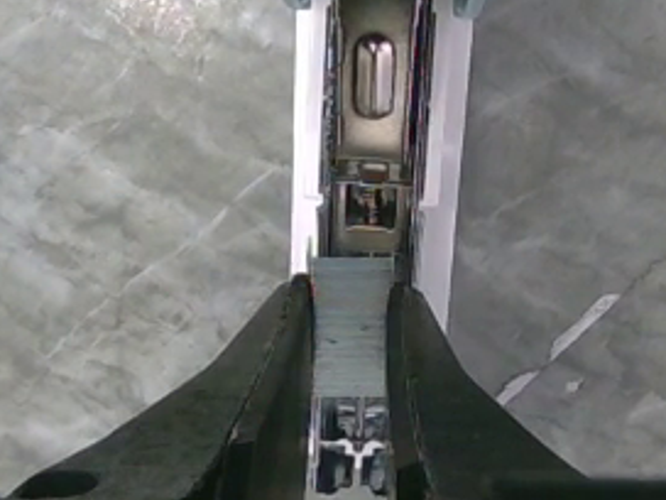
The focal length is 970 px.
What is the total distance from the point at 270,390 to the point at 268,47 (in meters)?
0.09

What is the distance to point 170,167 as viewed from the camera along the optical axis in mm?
183

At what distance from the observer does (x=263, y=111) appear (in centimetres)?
17.7

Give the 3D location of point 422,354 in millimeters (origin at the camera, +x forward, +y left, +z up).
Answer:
(111, -10, -12)

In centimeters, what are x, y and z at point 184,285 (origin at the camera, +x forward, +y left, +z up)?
(19.3, 2.9, -0.7)

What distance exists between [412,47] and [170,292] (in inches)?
3.47

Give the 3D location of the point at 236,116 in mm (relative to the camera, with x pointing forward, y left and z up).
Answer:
(178, 18, 25)

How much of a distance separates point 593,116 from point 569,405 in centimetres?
6.1

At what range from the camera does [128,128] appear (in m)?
0.18

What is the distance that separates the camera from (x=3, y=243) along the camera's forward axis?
0.633ft

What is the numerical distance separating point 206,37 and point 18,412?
0.299 feet

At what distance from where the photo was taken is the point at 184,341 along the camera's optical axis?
19.8cm

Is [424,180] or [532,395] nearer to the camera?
[424,180]

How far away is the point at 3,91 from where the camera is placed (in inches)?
7.10

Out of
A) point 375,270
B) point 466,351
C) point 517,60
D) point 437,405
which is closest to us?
point 437,405

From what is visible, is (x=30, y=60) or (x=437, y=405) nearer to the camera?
(x=437, y=405)

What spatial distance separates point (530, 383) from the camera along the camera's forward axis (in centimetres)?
19.5

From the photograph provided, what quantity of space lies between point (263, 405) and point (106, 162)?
0.327 feet

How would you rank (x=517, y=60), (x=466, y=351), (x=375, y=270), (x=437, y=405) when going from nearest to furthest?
1. (x=437, y=405)
2. (x=375, y=270)
3. (x=517, y=60)
4. (x=466, y=351)

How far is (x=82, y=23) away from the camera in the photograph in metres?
0.17

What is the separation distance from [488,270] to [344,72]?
6.9cm

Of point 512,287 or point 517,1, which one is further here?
point 512,287

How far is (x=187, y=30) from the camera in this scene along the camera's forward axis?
173 mm
